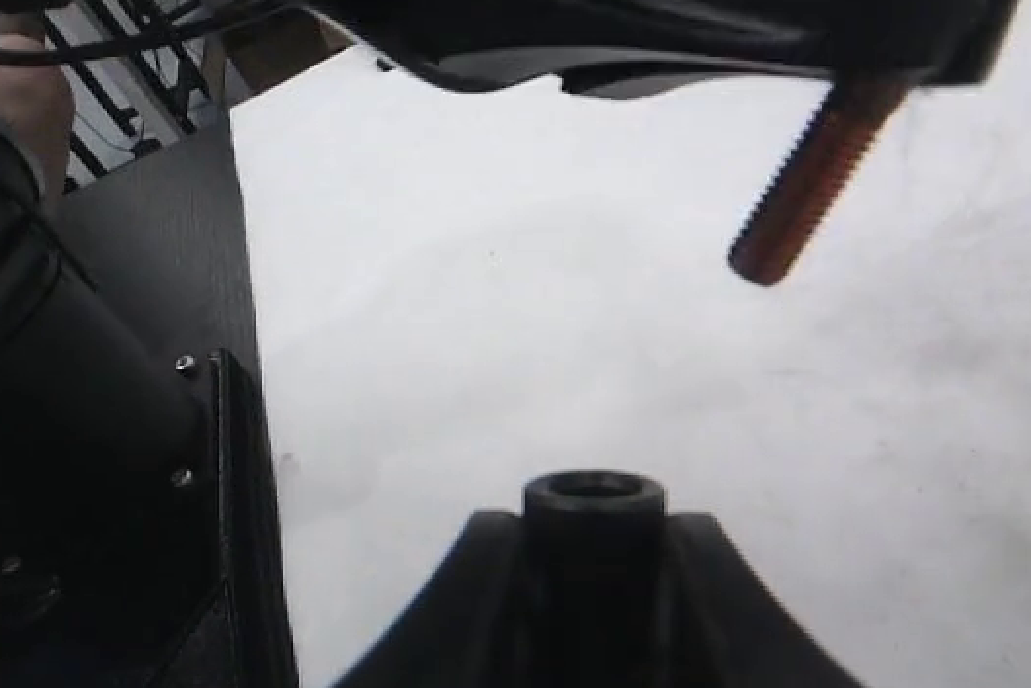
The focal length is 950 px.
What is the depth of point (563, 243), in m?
0.416
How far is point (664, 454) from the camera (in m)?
0.317
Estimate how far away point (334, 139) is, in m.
0.560
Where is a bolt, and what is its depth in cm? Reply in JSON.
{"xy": [858, 106], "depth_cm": 12.2}
